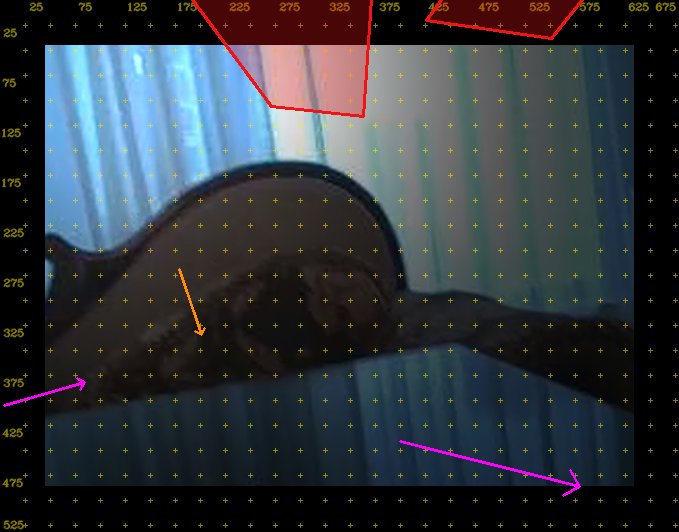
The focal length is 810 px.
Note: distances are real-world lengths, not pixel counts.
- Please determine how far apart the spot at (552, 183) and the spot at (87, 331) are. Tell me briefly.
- That's roughly 130 centimeters.
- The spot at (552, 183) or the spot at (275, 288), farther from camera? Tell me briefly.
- The spot at (552, 183) is further.
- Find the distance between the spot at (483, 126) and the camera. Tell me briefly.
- It's 223 centimeters away.
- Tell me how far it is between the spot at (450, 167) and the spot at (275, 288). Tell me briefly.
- Best guess: 77 centimeters.
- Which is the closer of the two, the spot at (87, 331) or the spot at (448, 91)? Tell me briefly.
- The spot at (87, 331) is closer.
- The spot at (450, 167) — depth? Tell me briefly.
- Depth: 222 centimeters.
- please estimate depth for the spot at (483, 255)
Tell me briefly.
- That's 223 centimeters.
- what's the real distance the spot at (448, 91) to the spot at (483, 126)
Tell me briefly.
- Close to 14 centimeters.
